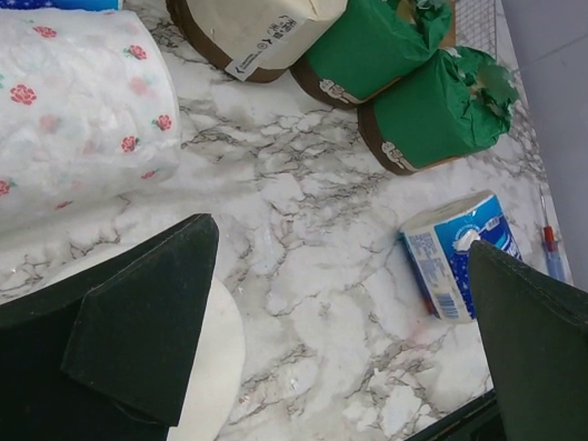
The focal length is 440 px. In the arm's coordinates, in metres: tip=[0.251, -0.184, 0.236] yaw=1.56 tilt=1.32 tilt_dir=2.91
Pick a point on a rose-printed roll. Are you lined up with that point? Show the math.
Rose-printed roll: pixel (90, 127)
Where the gripper would land if it went straight down: (141, 308)
Offset right in the picture ≈ -0.067 m
Offset up in the picture ≈ 0.076 m
Picture right, in the arm's axes = (cos(yaw), sin(yaw)) = (cos(1.56), sin(1.56)) = (0.011, 1.000)
Picture up, in the arm's axes = (-sin(yaw), cos(yaw)) = (-1.000, 0.011)
Move = offset right × picture right + offset up × picture up = -0.067 × (0.011, 1.000) + 0.076 × (-1.000, 0.011) = (-0.077, -0.066) m
New position = tip + move = (0.251, -0.184) + (-0.077, -0.066) = (0.174, -0.250) m
Distance to move = √((-0.077)² + (-0.066)²) = 0.101 m
Lined up (within 0.02 m)? 0.101 ≥ 0.02, so no
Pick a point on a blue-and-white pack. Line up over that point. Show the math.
Blue-and-white pack: pixel (438, 236)
Where the gripper would land if it went straight down: (141, 308)
Offset right in the picture ≈ 0.244 m
Offset up in the picture ≈ 0.084 m
Picture right, in the arm's axes = (cos(yaw), sin(yaw)) = (cos(1.56), sin(1.56)) = (0.011, 1.000)
Picture up, in the arm's axes = (-sin(yaw), cos(yaw)) = (-1.000, 0.011)
Move = offset right × picture right + offset up × picture up = 0.244 × (0.011, 1.000) + 0.084 × (-1.000, 0.011) = (-0.081, 0.245) m
New position = tip + move = (0.251, -0.184) + (-0.081, 0.245) = (0.170, 0.061) m
Distance to move = √((-0.081)² + 0.245²) = 0.258 m
Lined up to begin with (within 0.02 m)? 0.258 ≥ 0.02, so no
